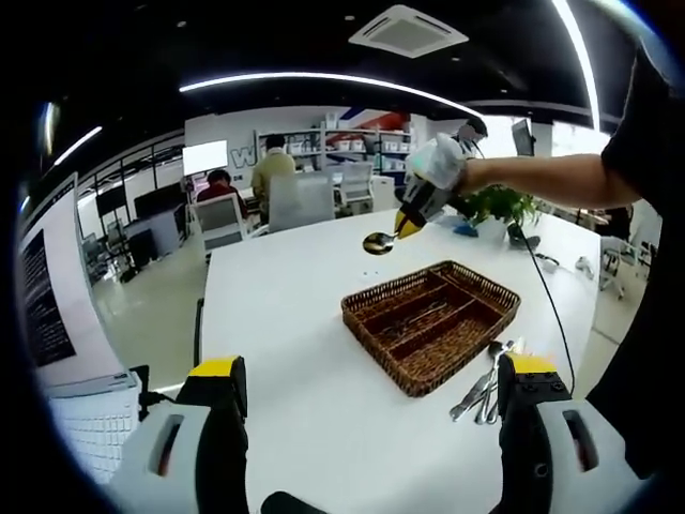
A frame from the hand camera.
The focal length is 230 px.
<question>From where the camera stands, is the surface at 285,272 or the surface at 223,146 closer?</question>
<answer>the surface at 285,272</answer>
<question>Let me know the depth of the surface at 447,110. Answer in cm.</question>
<answer>approximately 493 cm</answer>
<question>What is the depth value of the surface at 521,289 in cm?</question>
<answer>approximately 55 cm</answer>
<question>Let me check the distance from the surface at 223,146 to the surface at 521,289. Answer in cm.</question>
<answer>approximately 320 cm</answer>
